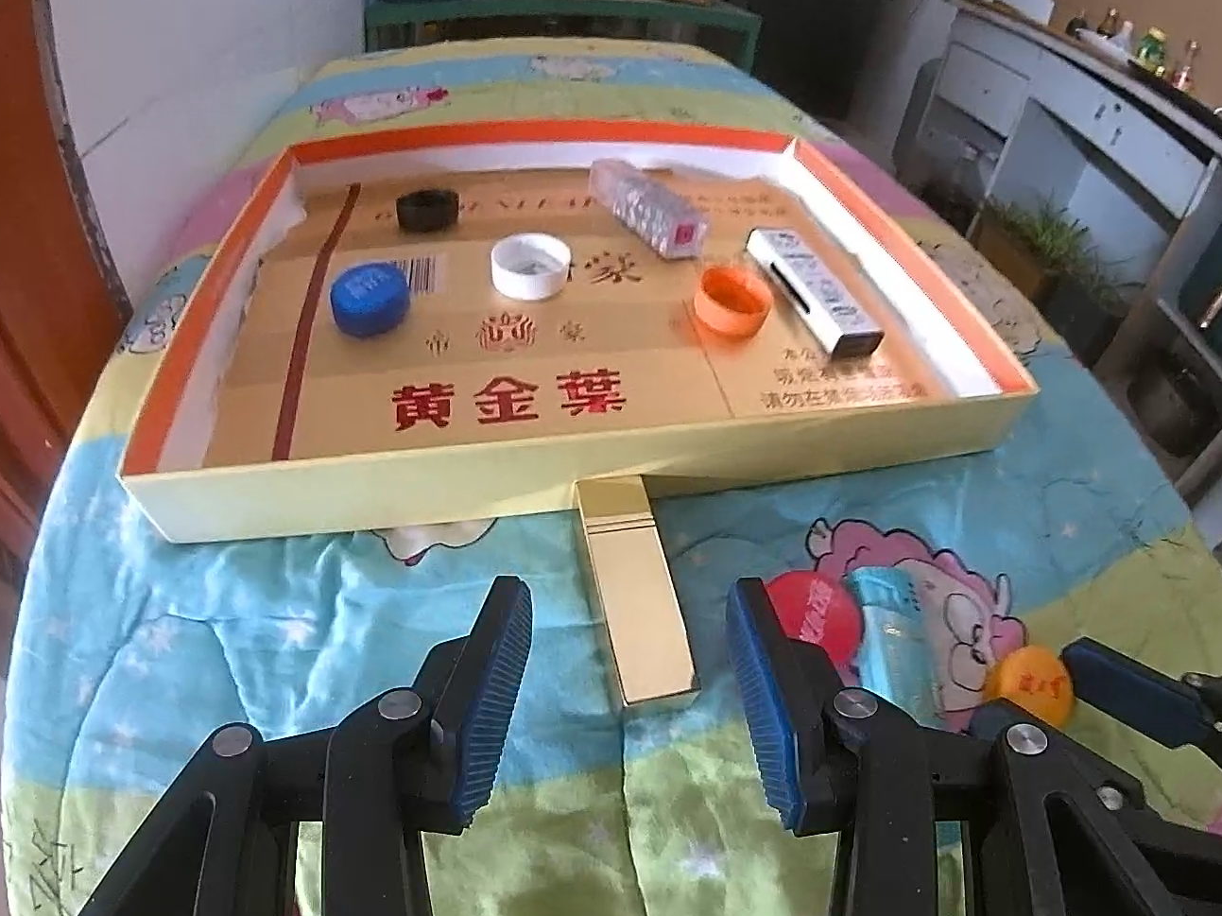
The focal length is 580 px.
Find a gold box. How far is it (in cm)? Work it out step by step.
Location: (640, 607)
Endpoints: (596, 598), (671, 577)
Apparent size = √((671 − 596)² + (598 − 577)²) = 78 px
True size ≈ 1.9 cm
Depth = focal length × true size ÷ apparent size = 580 × 1.9 ÷ 78 = 14.1 cm
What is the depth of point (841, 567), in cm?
16.1
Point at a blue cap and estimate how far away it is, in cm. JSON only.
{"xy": [370, 300], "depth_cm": 18.7}
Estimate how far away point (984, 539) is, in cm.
17.3
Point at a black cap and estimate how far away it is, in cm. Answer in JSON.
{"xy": [427, 212], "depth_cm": 23.8}
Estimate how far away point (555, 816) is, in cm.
11.0
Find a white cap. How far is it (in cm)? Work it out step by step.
Location: (531, 267)
Endpoints: (490, 267), (569, 267)
Apparent size = 569 − 490 = 79 px
True size ≈ 3.0 cm
Depth = focal length × true size ÷ apparent size = 580 × 3.0 ÷ 79 = 22.0 cm
